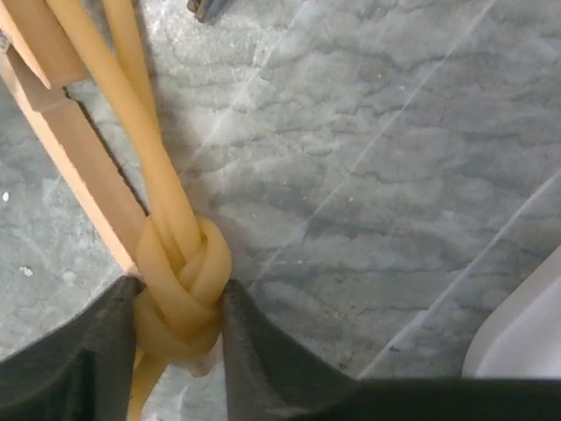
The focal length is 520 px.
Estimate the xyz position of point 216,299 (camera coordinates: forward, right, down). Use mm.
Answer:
(132, -17, 23)

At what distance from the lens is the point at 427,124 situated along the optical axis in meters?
0.136

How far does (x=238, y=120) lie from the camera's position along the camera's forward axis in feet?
0.457

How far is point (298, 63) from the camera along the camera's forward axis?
0.135 m

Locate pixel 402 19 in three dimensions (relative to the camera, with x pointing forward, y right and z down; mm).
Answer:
(131, 28, -45)

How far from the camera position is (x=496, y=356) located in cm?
13.9

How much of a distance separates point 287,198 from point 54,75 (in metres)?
0.069

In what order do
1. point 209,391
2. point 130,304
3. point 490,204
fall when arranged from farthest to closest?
point 209,391 → point 490,204 → point 130,304

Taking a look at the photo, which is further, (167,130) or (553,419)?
(167,130)

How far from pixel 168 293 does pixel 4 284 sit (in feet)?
0.231

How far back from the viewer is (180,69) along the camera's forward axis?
0.137 metres

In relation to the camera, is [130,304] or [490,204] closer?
[130,304]

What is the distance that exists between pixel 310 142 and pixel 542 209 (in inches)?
2.31

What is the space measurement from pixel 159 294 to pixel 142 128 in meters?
0.042

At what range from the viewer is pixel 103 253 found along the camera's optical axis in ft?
0.501

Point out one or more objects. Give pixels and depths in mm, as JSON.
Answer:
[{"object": "wooden clamp", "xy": [40, 92], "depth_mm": 130}, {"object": "tan tubing", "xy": [185, 279], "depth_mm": 130}, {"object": "counter", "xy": [426, 116], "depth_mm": 136}]

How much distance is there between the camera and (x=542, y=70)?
13.1 cm

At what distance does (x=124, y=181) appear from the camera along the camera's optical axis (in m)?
0.145
